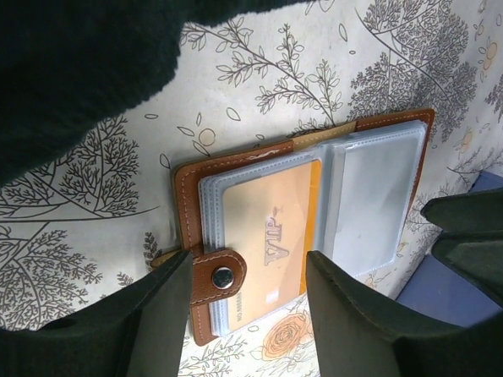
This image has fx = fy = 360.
### What lateral offset do the fingertips have to make up to be aligned with the card holder seen at [217, 286] (mm)? Roughly is fine.
Left 14 mm.

### Report the depth value at the card holder seen at [217, 286]. (in mm) Roughly is fine.
158 mm.

